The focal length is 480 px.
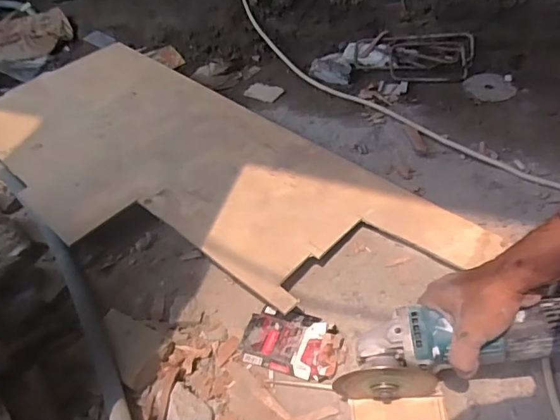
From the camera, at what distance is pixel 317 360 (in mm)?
597

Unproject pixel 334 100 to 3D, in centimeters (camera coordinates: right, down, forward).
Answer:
(11.2, -22.4, 99.0)

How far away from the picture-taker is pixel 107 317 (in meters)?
0.649

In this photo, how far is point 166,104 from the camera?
97.0 cm

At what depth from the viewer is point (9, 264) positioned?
67.1 centimetres

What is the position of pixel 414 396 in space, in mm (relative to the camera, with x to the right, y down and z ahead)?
(148, 205, 535)

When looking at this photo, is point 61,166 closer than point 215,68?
Yes

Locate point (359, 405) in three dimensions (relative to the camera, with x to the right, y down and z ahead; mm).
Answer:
(88, 217, 540)

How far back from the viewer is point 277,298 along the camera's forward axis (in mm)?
631

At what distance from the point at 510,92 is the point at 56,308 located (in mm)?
861

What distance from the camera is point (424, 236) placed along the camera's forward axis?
691 mm

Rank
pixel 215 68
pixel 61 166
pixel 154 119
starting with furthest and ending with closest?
pixel 215 68 → pixel 154 119 → pixel 61 166

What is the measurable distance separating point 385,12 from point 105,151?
0.677 m

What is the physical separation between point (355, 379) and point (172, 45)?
1.052 meters

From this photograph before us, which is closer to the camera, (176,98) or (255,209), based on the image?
(255,209)

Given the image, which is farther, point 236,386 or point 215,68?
point 215,68

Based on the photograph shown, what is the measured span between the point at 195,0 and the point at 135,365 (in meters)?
1.115

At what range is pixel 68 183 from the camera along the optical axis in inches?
32.19

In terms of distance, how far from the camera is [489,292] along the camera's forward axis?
45.3cm

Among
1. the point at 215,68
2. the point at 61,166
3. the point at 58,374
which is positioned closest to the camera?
the point at 58,374

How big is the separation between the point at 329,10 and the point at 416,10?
20.4 centimetres

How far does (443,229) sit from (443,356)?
25.2 centimetres

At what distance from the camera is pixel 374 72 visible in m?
1.022
